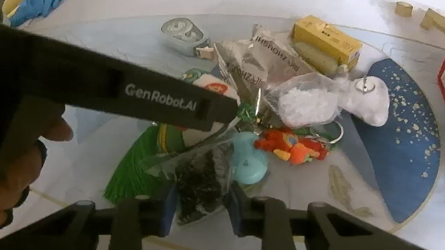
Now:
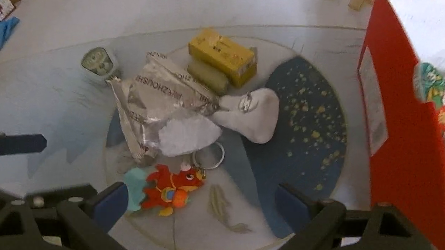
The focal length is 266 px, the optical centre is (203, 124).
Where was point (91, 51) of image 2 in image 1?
[173, 20]
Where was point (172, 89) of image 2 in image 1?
[290, 60]
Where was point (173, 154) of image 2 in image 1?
[298, 123]
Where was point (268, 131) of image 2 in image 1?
[385, 115]
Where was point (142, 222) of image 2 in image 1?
hidden
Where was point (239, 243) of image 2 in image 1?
hidden
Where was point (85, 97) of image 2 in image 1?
[163, 64]
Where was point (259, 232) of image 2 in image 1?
[381, 217]
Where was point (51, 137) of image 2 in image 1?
hidden
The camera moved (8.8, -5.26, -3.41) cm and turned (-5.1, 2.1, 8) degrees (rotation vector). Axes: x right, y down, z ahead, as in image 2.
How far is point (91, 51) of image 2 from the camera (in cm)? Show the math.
Match in image 1: (173, 20)
Lens distortion: too large to triangulate
Depth by eye ≈ 35.0 cm
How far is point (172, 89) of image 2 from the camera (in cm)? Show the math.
Match in image 1: (290, 60)
Lens distortion: too large to triangulate
Depth by eye ≈ 25.0 cm
